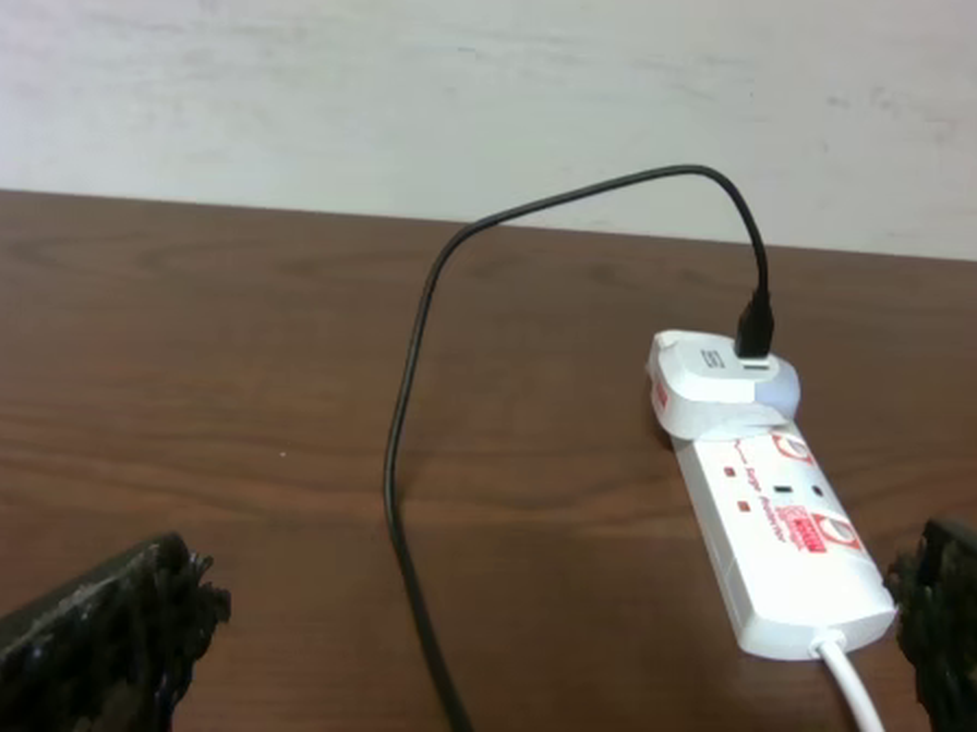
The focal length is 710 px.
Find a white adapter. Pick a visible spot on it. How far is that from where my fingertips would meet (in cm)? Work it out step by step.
Where the fingertips would meet: at (537, 596), depth ≈ 9.5 cm
White adapter: at (810, 602), depth ≈ 27.2 cm
Ahead = object depth − fingertip depth = 27.2 − 9.5 = 17.7 cm
Right of the fingertips ≈ 10.5 cm
Down from the fingertips ≈ 6.8 cm
Straight-line distance = √(ahead² + right² + down²) = √(17.7² + 10.5² + 6.8²) = 21.7 cm
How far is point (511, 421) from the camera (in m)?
0.38
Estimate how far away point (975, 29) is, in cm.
56.3
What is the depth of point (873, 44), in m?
0.56
